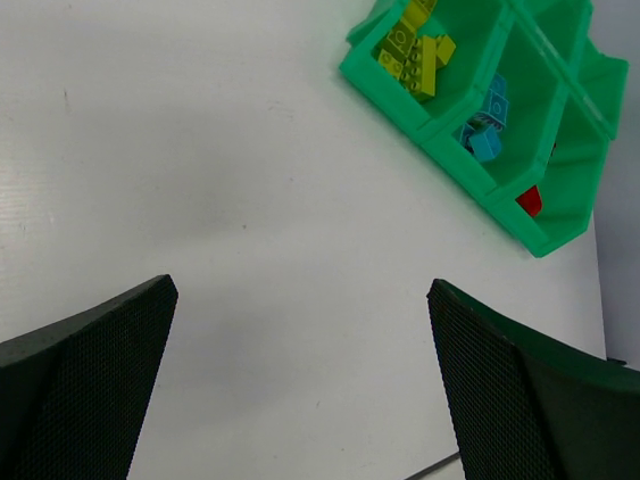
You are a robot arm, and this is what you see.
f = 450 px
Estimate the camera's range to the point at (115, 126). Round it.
33 cm

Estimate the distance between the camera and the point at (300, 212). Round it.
41 cm

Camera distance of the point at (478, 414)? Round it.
11 cm

